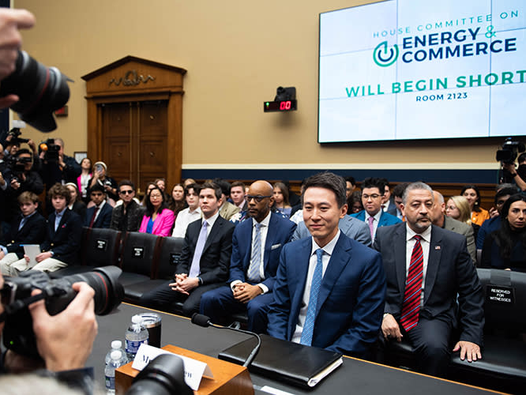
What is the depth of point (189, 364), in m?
1.171
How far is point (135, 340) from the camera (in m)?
1.508
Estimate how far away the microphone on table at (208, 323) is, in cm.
140.5
